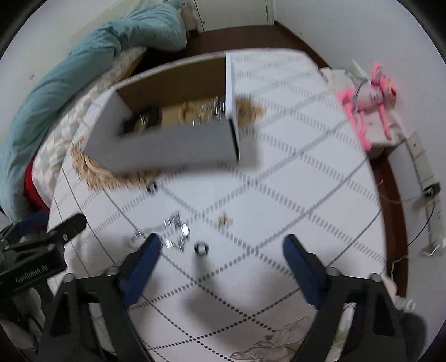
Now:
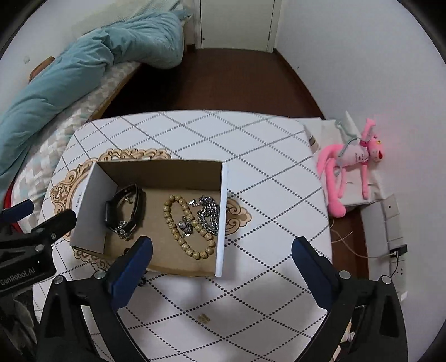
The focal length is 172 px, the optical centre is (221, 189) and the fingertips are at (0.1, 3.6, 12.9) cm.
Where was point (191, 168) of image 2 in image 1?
[198, 72]
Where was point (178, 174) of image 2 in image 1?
[187, 82]
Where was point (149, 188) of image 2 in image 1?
[164, 107]
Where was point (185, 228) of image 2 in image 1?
[200, 125]
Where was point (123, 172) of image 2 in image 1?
[138, 93]
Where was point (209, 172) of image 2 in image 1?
[215, 73]
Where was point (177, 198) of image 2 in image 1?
[189, 106]
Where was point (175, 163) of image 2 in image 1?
[183, 69]
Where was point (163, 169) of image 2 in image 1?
[174, 77]
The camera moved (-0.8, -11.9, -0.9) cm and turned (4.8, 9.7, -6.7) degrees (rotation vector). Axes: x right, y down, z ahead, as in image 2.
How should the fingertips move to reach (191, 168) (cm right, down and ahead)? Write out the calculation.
Match in image 1: (198, 72)
Lens distortion: too large to triangulate
Depth ≈ 19.7 cm
Right of the camera ≈ -3.6 cm
Down from the camera ≈ -2.4 cm
Offset = (right, down, depth) − fingertips = (-3.6, -2.4, 19.7) − (0.1, 3.6, 12.9) = (-3.7, -6.0, 6.8) cm
Between the fingers? no
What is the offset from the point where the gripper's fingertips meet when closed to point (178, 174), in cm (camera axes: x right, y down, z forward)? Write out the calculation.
Match in image 1: (187, 82)
Lens distortion: too large to triangulate
Depth ≈ 20.9 cm
Right of the camera ≈ -5.4 cm
Down from the camera ≈ -1.9 cm
Offset = (right, down, depth) − fingertips = (-5.4, -1.9, 20.9) − (0.1, 3.6, 12.9) = (-5.5, -5.5, 8.0) cm
Between the fingers? no
